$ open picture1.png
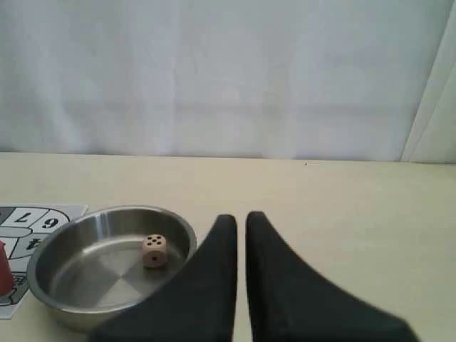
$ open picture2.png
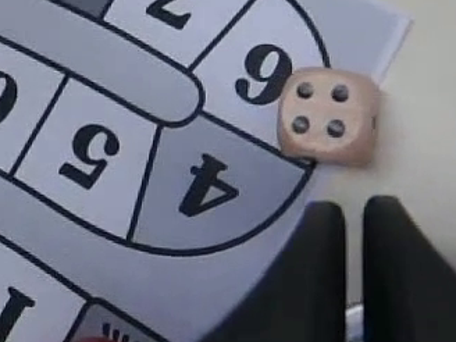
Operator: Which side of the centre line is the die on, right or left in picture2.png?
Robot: right
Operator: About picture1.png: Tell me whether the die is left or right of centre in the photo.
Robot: left
